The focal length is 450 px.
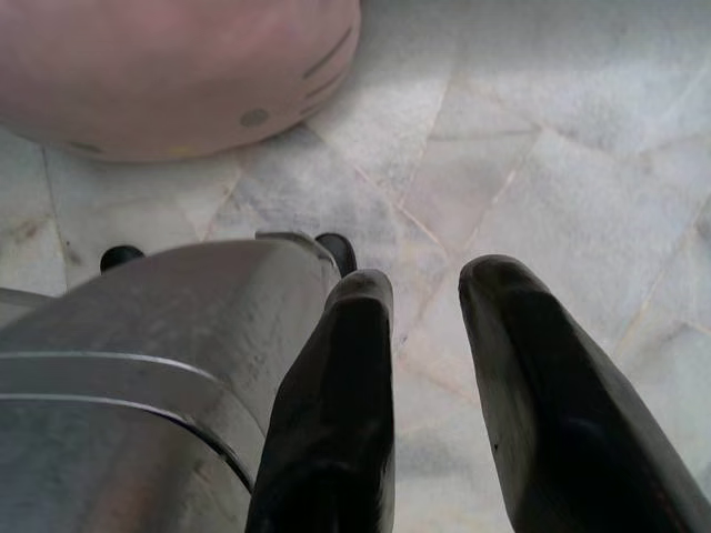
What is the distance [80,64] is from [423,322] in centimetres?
48.6

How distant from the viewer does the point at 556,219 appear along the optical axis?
61.9 cm

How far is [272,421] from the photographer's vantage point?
0.061 meters

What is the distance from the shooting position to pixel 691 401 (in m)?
0.654

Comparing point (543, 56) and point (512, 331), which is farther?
point (543, 56)

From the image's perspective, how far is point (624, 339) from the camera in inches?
25.16

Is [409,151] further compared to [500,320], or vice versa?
[409,151]

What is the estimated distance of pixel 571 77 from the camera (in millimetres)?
601

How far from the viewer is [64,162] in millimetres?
612

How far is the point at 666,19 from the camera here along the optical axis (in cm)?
59.3

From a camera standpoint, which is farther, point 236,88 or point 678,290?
point 678,290

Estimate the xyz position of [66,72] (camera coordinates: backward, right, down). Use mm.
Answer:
(-347, -224, -147)

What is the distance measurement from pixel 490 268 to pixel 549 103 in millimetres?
604

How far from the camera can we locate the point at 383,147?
23.94 inches

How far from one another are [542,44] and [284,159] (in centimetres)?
37.7

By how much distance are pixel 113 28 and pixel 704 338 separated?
0.798 meters

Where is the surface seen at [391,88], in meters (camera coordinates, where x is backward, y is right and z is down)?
(-0.601, 0.049, -0.232)

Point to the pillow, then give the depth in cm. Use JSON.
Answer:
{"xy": [167, 72], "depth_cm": 36.2}
